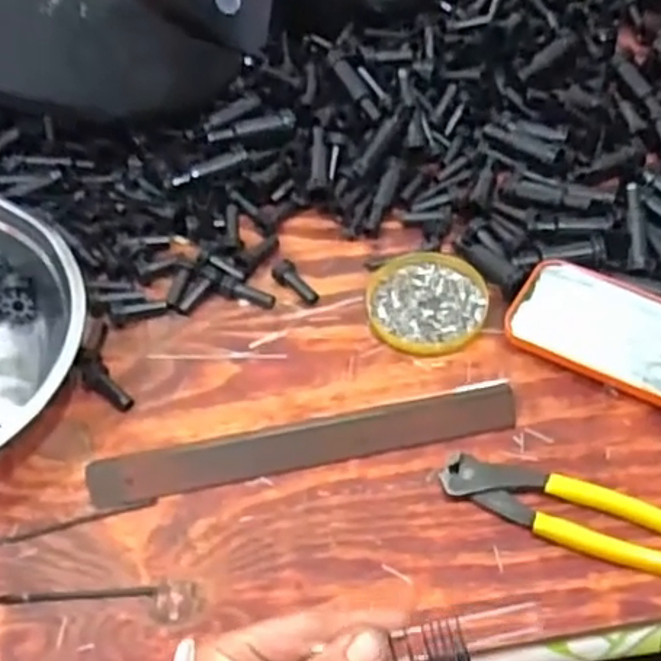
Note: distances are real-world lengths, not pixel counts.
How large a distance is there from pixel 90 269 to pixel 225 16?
242mm

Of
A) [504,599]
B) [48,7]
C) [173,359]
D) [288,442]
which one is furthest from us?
[48,7]

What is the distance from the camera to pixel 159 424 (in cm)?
54.4

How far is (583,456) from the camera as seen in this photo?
1.649 feet

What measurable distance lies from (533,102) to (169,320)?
33.7 cm

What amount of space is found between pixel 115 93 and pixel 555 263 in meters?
0.357

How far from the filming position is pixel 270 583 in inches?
18.37

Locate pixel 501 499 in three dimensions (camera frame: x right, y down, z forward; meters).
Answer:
(0.104, 0.102, 0.481)

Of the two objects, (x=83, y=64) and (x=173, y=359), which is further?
(x=83, y=64)

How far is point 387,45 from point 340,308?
0.828 ft

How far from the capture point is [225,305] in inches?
23.79

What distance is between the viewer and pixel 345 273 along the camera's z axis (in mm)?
617

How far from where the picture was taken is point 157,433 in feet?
1.771

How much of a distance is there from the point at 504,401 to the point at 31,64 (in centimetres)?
42.1

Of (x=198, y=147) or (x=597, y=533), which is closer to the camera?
(x=597, y=533)

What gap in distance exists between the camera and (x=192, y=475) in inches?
20.07

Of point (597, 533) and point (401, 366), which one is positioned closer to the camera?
point (597, 533)

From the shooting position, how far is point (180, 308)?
0.601 metres

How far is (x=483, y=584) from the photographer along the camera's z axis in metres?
0.455

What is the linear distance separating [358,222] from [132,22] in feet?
0.726

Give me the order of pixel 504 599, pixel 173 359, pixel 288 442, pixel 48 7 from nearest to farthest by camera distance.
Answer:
pixel 504 599 < pixel 288 442 < pixel 173 359 < pixel 48 7

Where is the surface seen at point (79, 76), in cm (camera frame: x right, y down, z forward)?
(-18.5, -18.5, 65.4)

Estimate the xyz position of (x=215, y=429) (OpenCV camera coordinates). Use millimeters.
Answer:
(-74, 66, 539)
